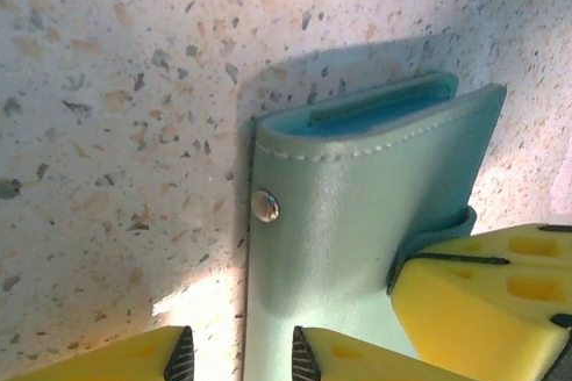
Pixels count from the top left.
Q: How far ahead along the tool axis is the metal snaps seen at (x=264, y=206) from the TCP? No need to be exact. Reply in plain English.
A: The forward offset of the metal snaps seen at (x=264, y=206) from the gripper's fingertips along the tool axis is 12 millimetres.
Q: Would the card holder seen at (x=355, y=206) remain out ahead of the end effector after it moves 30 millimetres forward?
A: No.
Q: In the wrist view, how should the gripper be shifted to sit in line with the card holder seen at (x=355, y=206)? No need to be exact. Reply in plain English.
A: To line the gripper up with the card holder seen at (x=355, y=206), it should move 23 millimetres right and 25 millimetres up.
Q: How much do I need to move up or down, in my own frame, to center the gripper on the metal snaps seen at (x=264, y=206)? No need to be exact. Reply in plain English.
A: In the end effector frame, the vertical misalignment between the approach axis and the metal snaps seen at (x=264, y=206) is 27 millimetres up.
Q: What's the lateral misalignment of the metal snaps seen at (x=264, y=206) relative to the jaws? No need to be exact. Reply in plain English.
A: The lateral shift required before the jaws line up with the metal snaps seen at (x=264, y=206) is 4 millimetres right.
